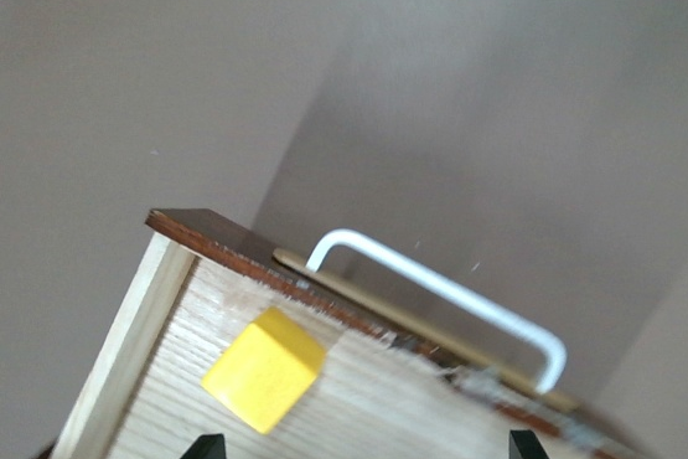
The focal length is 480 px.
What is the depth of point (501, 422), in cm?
33.5
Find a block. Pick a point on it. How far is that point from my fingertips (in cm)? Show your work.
Where the fingertips would meet: pixel (368, 441), depth ≈ 16.4 cm
Block: pixel (263, 369), depth ≈ 27.5 cm
Forward = object depth - fingertip depth = 27.5 - 16.4 = 11.1 cm
Right of the fingertips ≈ -6.7 cm
Down from the fingertips ≈ -0.1 cm
Total distance = √(forward² + right² + down²) = √(11.1² + (-6.7)² + (-0.1)²) = 13.0 cm
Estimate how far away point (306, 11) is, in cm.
38.1
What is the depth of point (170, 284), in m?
0.291
